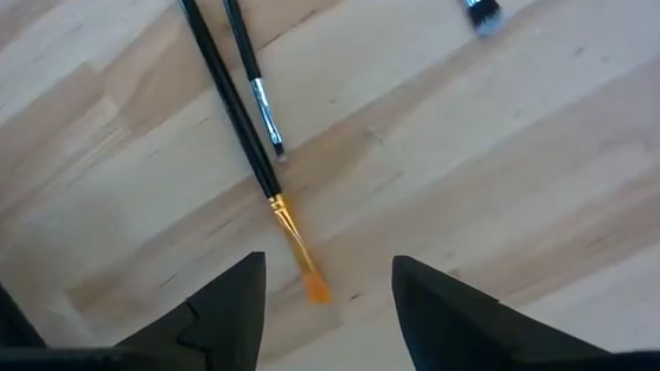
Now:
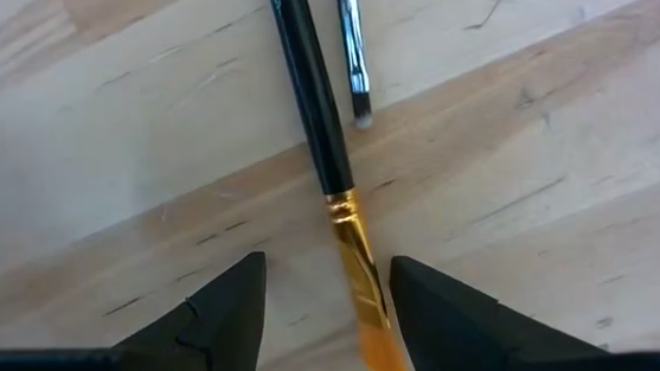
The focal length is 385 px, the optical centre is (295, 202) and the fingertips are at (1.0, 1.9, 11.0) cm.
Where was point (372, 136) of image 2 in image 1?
[288, 165]
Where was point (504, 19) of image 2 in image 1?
[346, 95]
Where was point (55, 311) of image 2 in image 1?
[129, 288]
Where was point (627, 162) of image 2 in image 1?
[433, 160]
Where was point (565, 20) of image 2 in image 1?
[377, 92]
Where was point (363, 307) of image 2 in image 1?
[301, 263]
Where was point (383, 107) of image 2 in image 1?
[291, 149]
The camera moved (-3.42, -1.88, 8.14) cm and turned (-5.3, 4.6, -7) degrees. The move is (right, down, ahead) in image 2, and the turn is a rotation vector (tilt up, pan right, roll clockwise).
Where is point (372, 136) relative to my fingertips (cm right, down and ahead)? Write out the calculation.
Match in image 1: (288, 165)
Lens distortion: small
With the camera's turn undone = (288, 165) rotated by (5.3, -4.6, 7) degrees = (264, 126)
Disparity in x = 264 - 372 = -108 px
Pixels from centre = 264 - 295 = -31 px
Depth = (focal length * move right - pixels from centre * move ahead) / disparity = (385 * (-3.42) - (-31) * 8.14) / (-108) = (-1316.7 - (-252.34)) / (-108) = -1064.36 / (-108) = 9.9 cm
Right of the camera = (x - centre x) * depth / focal length = (372 - 295) * 9.9 / 385 = 2.0 cm
Down from the camera = (y - centre y) * depth / focal length = (136 - 202) * 9.9 / 385 = -1.7 cm
From the fingertips = (right, down, depth) - fingertips = (2.0, -1.7, 9.9) - (1.0, 1.9, 11.0) = (1.0, -3.6, -1.1) cm
Between the fingers? no
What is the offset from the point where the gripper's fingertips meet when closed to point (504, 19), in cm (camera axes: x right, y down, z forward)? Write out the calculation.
Match in image 1: (346, 95)
Lens distortion: small
With the camera's turn undone = (346, 95) rotated by (5.3, -4.6, 7) degrees = (331, 62)
Disparity in x = 331 - 504 = -173 px
Pixels from centre = 331 - 295 = 36 px
Depth = (focal length * move right - pixels from centre * move ahead) / disparity = (385 * (-3.42) - 36 * 8.14) / (-173) = (-1316.7 - 293.04) / (-173) = -1609.74 / (-173) = 9.3 cm
Right of the camera = (x - centre x) * depth / focal length = (504 - 295) * 9.3 / 385 = 5.0 cm
Down from the camera = (y - centre y) * depth / focal length = (19 - 202) * 9.3 / 385 = -4.4 cm
From the fingertips = (right, down, depth) - fingertips = (5.0, -4.4, 9.3) - (1.0, 1.9, 11.0) = (4.0, -6.3, -1.7) cm
Between the fingers? no
